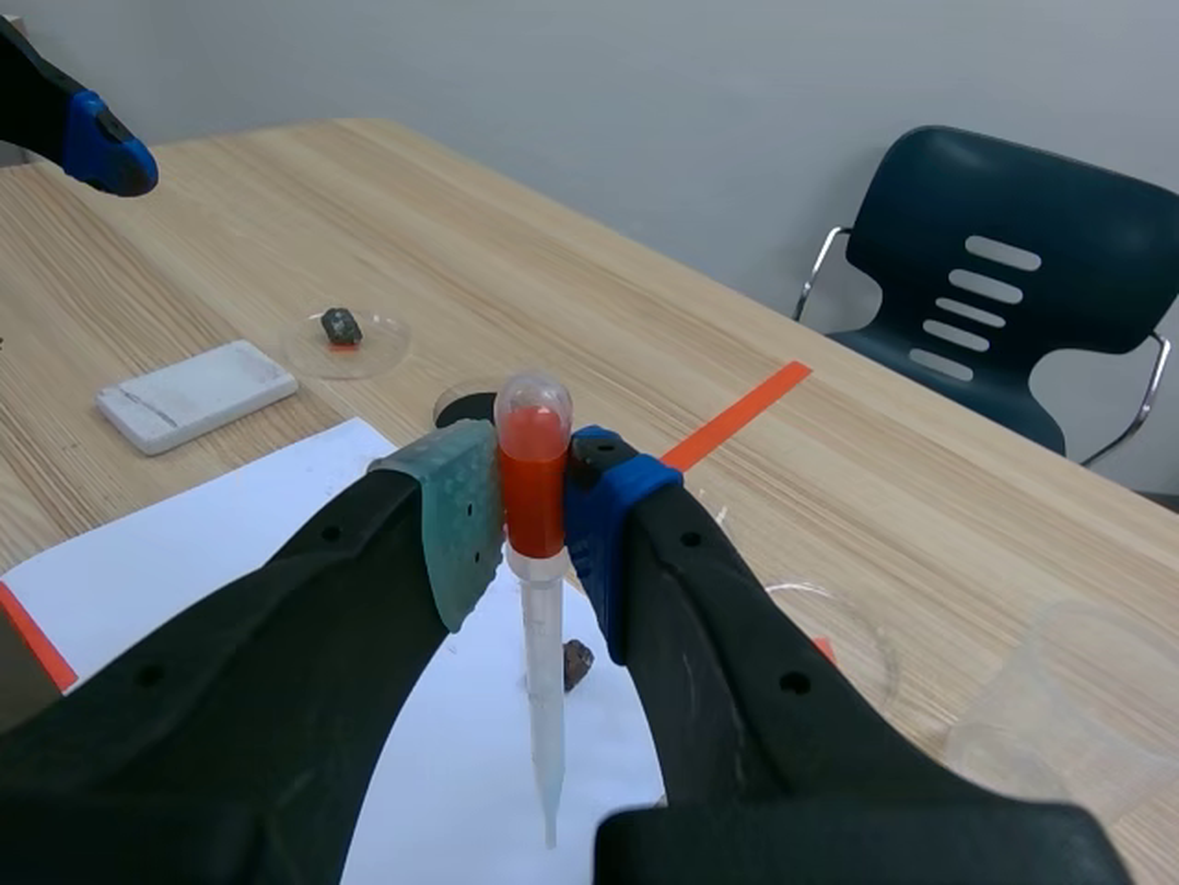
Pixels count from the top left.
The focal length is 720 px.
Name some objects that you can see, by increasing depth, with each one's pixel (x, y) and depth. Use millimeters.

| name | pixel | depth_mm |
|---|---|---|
| white paper sheet | [452, 799] | 306 |
| clear plastic cup | [1126, 692] | 337 |
| dark brown rock | [579, 659] | 348 |
| clear petri dish | [835, 622] | 413 |
| white rectangular box | [163, 410] | 442 |
| clear petri dish | [474, 397] | 512 |
| clear petri dish | [385, 342] | 553 |
| dark green chair | [990, 257] | 1113 |

